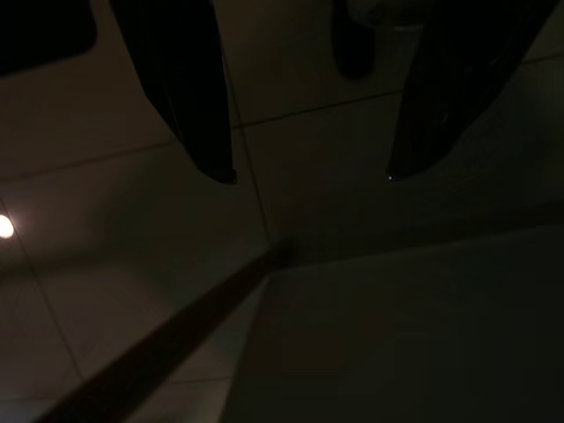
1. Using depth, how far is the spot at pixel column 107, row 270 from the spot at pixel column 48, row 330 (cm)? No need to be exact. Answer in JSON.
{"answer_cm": 23}
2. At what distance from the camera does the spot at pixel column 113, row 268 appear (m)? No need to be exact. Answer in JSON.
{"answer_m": 0.81}
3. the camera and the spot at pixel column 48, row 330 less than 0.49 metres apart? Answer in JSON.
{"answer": false}
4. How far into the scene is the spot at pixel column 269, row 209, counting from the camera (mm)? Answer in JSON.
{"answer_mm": 696}
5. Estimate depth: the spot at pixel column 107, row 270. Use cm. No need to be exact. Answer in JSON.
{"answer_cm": 81}
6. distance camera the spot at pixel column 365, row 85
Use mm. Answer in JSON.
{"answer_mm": 605}
